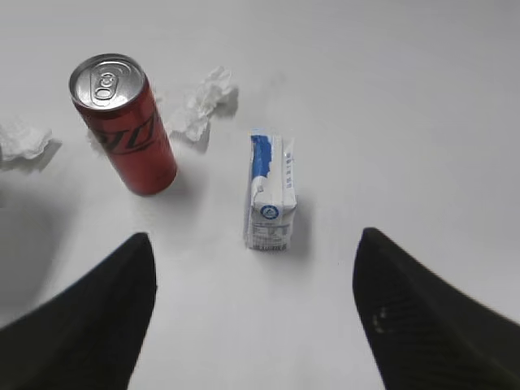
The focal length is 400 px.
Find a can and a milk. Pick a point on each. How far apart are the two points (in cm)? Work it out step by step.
Can: at (124, 122), depth: about 28.7 cm
Milk: at (272, 189), depth: about 28.7 cm
Gap across the image: about 11.7 cm
Depth gap = 28.7 - 28.7 = 0.0 cm
Distance = sqrt(gap across the image^2 + depth gap^2) = sqrt(11.7^2 + 0.0^2) = 11.7 cm
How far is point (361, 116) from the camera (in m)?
0.442
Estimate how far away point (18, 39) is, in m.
0.484
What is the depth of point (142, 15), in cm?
50.9
